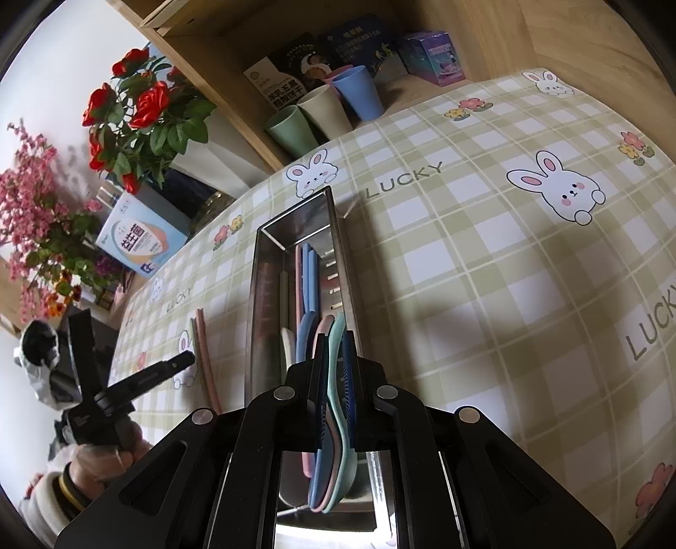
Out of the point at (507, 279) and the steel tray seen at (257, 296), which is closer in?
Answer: The point at (507, 279).
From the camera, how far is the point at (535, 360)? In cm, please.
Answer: 11.9 centimetres.
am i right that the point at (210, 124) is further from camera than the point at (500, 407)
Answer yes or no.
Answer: Yes.
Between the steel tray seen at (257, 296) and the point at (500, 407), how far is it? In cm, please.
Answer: 20.8 centimetres.
